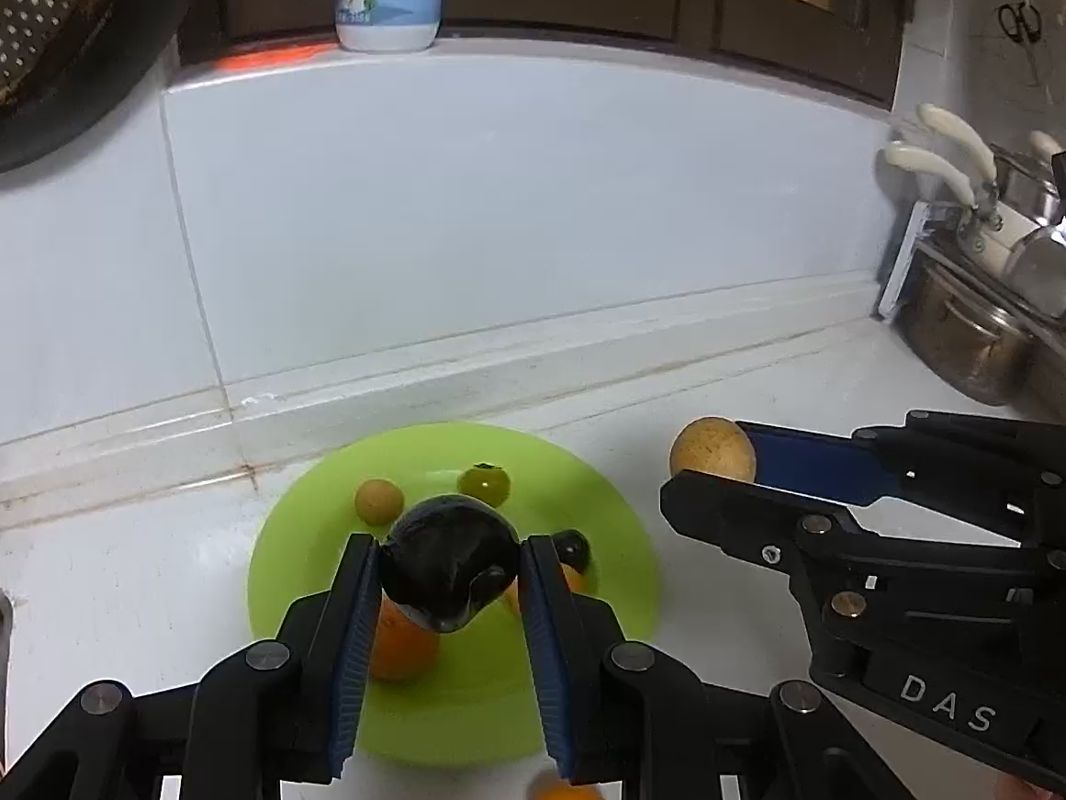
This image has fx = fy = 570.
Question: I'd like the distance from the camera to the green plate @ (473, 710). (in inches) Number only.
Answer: 9.2

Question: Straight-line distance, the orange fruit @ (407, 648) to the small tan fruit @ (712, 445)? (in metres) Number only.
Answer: 0.163

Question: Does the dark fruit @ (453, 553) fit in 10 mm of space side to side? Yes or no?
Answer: no

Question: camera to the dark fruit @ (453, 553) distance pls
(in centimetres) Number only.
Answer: 10.9

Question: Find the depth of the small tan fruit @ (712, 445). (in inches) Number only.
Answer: 5.6

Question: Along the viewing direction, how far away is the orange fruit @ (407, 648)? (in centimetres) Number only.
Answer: 23.7

